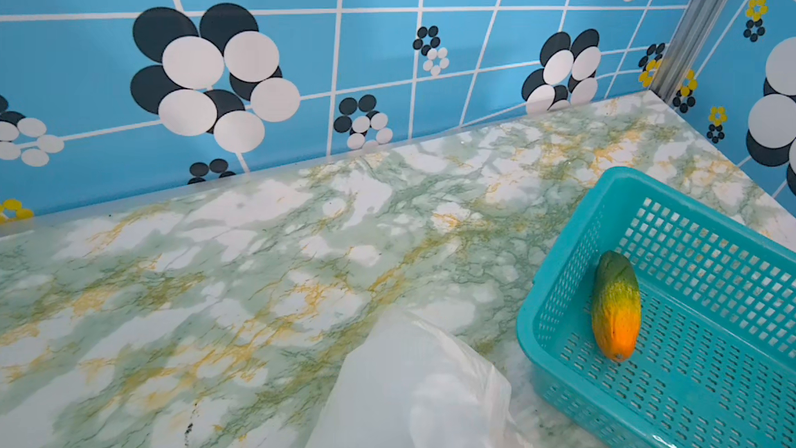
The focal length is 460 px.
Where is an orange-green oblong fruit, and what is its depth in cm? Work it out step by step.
Location: (614, 309)
Endpoints: (616, 253), (616, 361)
Size in pixels = 361 - 253 = 108 px
True size ≈ 10.8 cm
Distance = focal length * true size / size in pixels = 460 * 10.8 / 108 = 46.0 cm
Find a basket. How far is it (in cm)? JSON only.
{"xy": [794, 404], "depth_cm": 47.0}
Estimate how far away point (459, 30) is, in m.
0.598
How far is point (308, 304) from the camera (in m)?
0.461
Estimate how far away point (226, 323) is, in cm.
43.6
